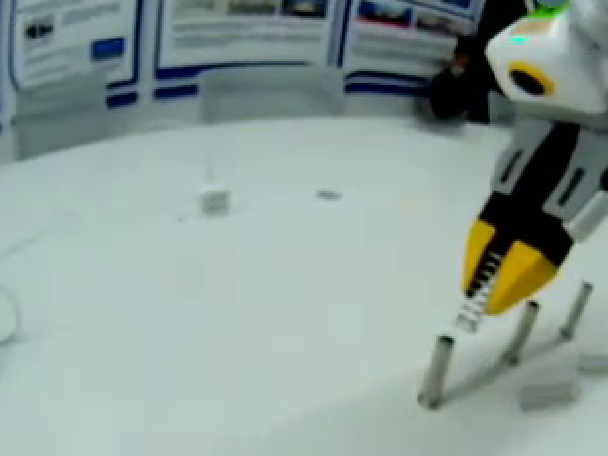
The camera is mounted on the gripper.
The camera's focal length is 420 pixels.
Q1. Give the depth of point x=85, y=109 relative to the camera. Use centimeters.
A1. About 167.8 centimeters from the camera.

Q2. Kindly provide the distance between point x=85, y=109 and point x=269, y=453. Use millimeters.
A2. About 1888 millimeters.

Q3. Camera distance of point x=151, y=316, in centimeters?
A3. About 34.8 centimeters from the camera.

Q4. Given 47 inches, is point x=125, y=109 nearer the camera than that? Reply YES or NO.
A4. NO.

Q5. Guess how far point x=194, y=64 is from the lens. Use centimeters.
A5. It's 202.2 centimeters away.

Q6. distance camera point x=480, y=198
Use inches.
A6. Its depth is about 26.0 inches.

